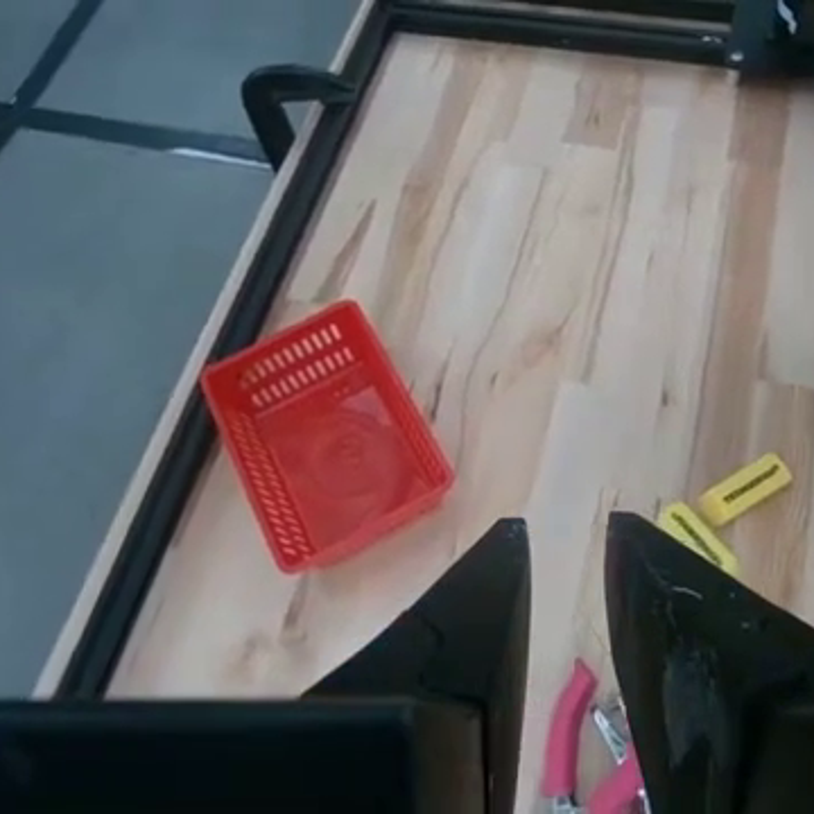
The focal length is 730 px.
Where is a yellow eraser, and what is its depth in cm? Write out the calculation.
Pixel: (763, 478)
Edge pixels: (703, 514), (784, 464)
Size in the image = sqrt((784 - 703)**2 + (514 - 464)**2) = 95 px
Real size ~ 6.4 cm
Depth = focal length * real size / size in the image = 730 * 6.4 / 95 = 49.2 cm
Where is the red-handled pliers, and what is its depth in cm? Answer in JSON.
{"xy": [561, 754], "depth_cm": 41.2}
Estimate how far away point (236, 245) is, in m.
1.723
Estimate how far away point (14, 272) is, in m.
1.736
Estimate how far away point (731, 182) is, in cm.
58.3
